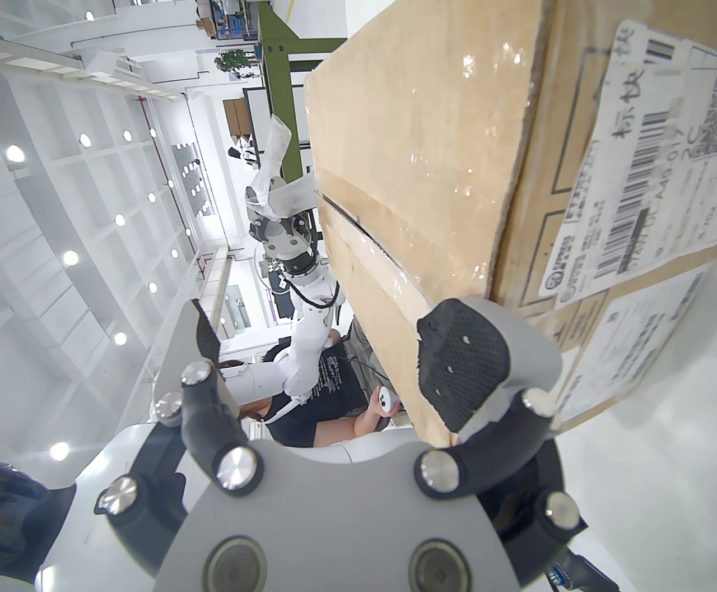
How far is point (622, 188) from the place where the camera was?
7.2 centimetres

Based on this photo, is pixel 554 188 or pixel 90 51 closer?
pixel 554 188

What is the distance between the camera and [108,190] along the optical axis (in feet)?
15.650

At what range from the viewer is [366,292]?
236 mm

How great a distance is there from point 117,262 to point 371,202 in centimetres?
608.2

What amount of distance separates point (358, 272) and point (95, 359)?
5496 mm

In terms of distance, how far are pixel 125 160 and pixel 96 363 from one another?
13.472 feet

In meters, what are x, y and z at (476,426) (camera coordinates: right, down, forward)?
(0.039, 0.042, 0.077)

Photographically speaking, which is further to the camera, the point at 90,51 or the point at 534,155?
the point at 90,51

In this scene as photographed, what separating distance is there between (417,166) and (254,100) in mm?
1924

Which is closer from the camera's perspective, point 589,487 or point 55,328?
point 589,487

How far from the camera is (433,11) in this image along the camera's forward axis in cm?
7.7

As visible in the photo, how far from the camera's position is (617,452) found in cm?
19.9

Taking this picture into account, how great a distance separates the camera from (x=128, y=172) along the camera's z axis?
208.83 inches

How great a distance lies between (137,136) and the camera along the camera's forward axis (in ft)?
18.672

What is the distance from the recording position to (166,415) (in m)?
0.073

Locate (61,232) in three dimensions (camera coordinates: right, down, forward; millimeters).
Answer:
(-4508, -833, 3925)
